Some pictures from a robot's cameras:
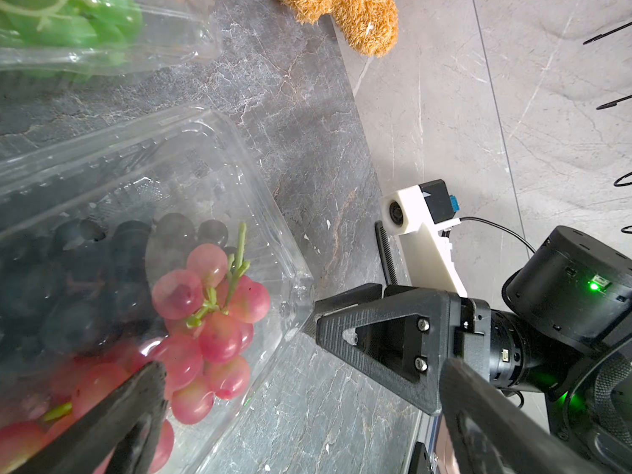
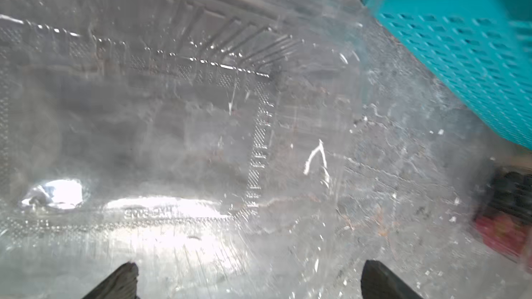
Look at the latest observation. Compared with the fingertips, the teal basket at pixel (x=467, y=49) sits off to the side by 12 centimeters right.
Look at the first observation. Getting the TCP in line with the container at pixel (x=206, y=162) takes 7 centimeters left and 3 centimeters up.
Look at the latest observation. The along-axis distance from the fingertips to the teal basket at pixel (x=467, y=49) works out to 9 centimeters.
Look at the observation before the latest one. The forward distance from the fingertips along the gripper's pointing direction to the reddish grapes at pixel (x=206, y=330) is 4 centimeters.
